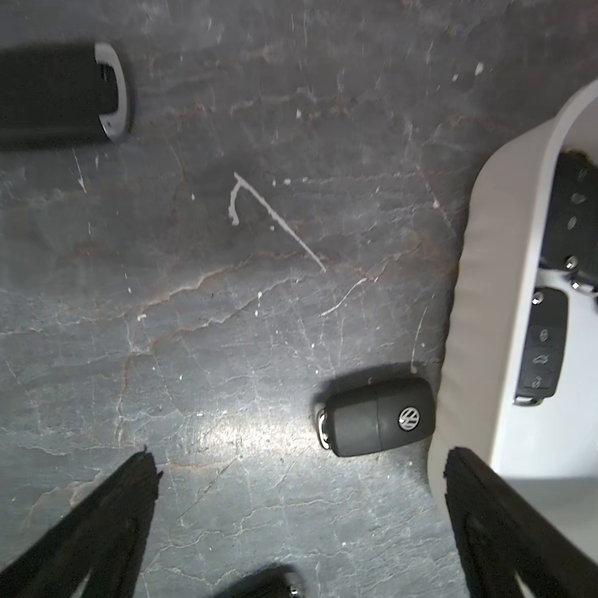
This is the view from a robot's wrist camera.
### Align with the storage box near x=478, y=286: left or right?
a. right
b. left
a. right

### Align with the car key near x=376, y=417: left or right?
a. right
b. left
a. right

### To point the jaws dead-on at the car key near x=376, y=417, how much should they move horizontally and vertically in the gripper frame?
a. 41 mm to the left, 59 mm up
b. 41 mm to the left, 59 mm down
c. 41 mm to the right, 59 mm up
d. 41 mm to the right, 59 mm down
d. 41 mm to the right, 59 mm down

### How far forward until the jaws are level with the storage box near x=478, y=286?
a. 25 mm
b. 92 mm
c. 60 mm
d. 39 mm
b. 92 mm

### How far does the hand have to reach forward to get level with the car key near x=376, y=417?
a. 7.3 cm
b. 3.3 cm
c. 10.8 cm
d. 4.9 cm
a. 7.3 cm

